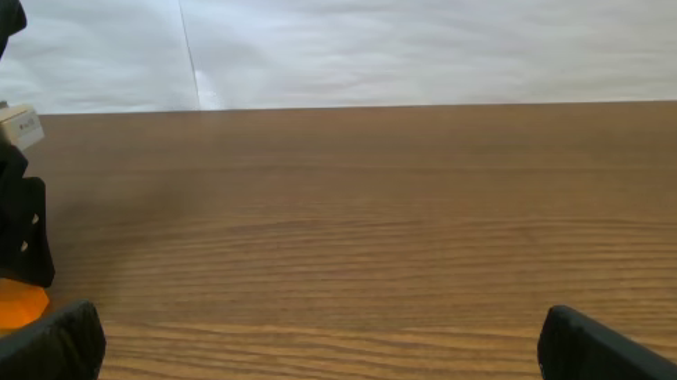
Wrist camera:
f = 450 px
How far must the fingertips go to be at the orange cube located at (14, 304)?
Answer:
About 31.3 centimeters straight-line.
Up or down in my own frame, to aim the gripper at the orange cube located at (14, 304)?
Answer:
It's down in the gripper's frame.
